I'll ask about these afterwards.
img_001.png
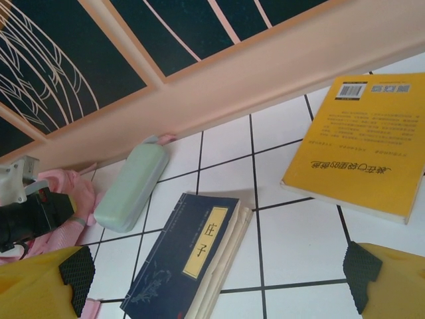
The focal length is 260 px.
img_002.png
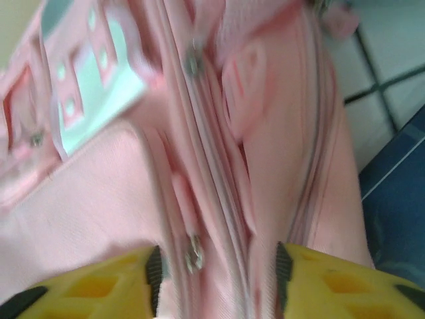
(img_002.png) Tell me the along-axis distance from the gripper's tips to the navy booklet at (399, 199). 0.044 m.
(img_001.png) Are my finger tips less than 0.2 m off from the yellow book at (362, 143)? No.
